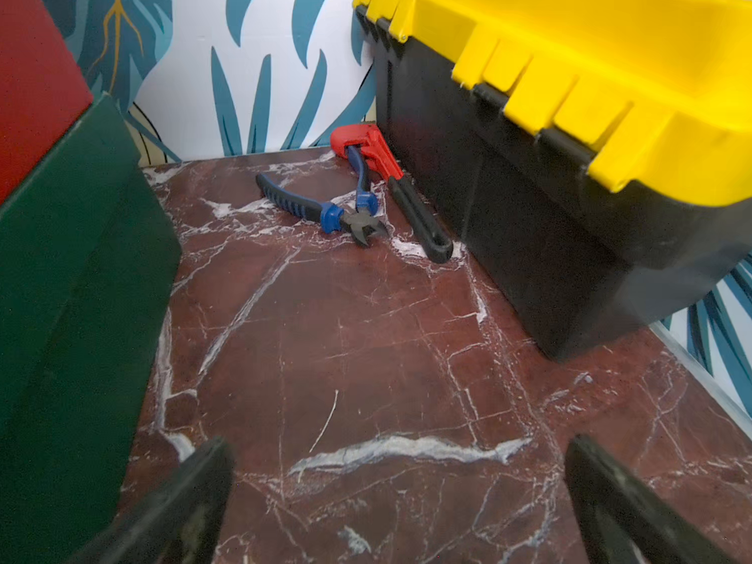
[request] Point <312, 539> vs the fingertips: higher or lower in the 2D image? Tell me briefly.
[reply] In the 2D image, point <312, 539> appears lower than the fingertips.
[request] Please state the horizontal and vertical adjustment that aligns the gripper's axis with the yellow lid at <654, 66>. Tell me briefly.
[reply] You'd go 9.1 centimeters right and 9.1 centimeters up.
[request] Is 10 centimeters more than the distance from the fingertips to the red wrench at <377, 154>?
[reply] No.
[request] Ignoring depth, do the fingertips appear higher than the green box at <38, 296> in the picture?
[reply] No.
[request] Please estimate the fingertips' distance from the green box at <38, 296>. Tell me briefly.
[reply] My estimate: 15.3 centimeters.
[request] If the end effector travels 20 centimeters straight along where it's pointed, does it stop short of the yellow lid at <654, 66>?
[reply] No.
